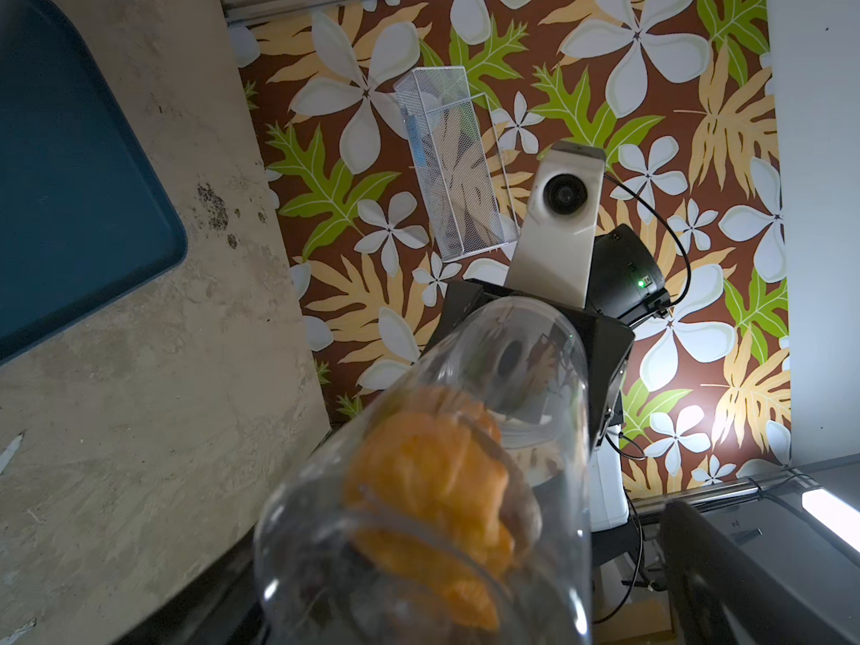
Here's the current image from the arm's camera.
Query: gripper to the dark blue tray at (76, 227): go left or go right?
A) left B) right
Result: A)
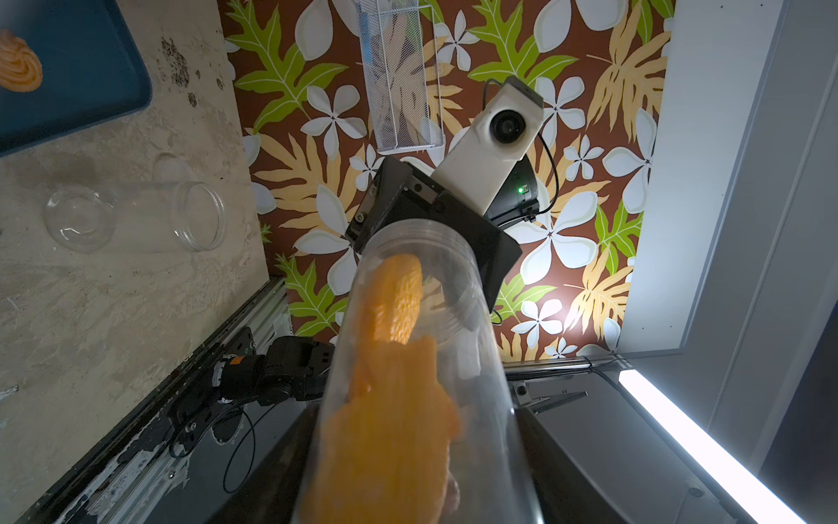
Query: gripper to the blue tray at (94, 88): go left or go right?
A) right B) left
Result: B)
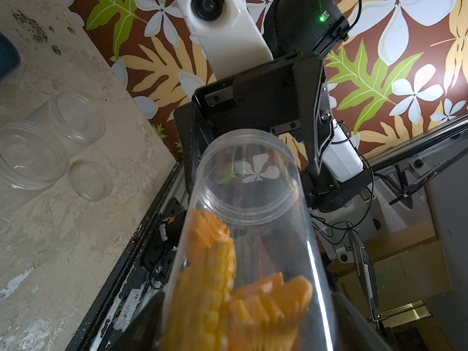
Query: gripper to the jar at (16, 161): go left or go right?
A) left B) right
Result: A)
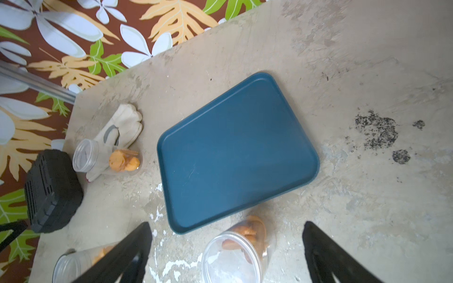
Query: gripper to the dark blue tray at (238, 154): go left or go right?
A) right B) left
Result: A)
